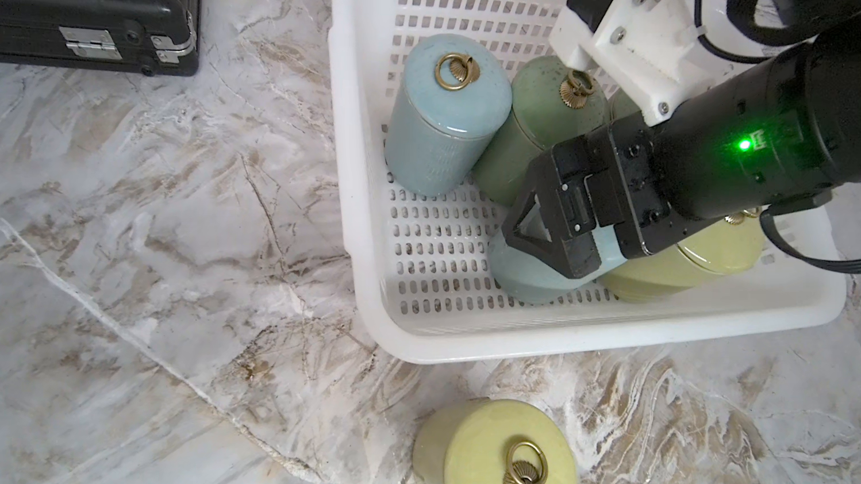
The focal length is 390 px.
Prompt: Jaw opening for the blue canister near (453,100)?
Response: 0.071 m

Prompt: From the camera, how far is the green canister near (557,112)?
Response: 0.270 m

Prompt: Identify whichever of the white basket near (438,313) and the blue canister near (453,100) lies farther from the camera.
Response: the white basket

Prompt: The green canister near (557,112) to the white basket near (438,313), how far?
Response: 0.161 m

